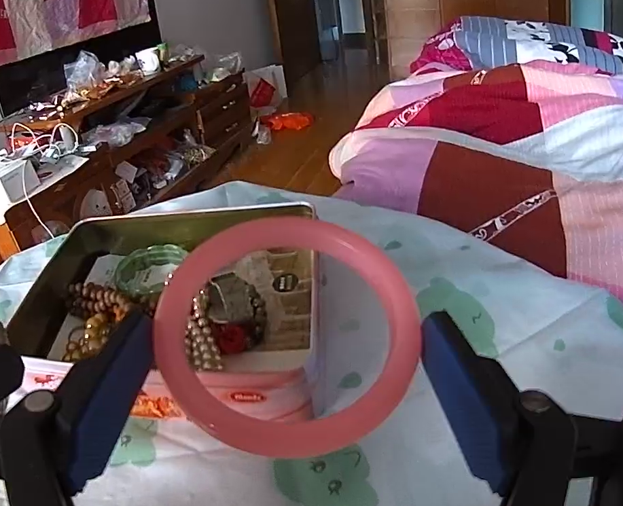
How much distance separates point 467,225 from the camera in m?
0.445

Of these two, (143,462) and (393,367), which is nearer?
(393,367)

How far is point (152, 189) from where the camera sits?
1.513 m

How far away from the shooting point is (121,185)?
53.72 inches

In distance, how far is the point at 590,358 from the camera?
0.195 metres

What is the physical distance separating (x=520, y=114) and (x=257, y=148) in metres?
1.607

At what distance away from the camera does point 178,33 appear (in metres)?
1.946

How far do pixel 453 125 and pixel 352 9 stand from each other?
3702 mm

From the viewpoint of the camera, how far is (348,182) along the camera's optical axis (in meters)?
0.573

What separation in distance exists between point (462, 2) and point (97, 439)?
3.016 meters

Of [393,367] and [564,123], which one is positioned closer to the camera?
[393,367]

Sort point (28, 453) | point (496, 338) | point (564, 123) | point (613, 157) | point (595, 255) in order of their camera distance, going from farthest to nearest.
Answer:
point (564, 123) > point (613, 157) > point (595, 255) > point (496, 338) > point (28, 453)

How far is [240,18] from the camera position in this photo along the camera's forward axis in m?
2.448

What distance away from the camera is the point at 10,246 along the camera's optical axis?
99.8cm

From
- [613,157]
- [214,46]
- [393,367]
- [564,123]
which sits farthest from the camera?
[214,46]

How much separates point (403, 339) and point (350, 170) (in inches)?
19.01

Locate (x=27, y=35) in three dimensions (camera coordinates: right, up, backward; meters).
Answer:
(-0.976, 0.726, -1.040)

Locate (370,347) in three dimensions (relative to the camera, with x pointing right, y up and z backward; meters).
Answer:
(0.035, -0.057, -0.243)

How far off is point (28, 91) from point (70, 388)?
61.42 inches

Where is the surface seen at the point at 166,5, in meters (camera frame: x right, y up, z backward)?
(-0.756, 1.295, -1.820)

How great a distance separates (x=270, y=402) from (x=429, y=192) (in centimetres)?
35.1

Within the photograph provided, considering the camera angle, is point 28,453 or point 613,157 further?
point 613,157

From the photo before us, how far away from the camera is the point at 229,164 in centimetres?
191.3
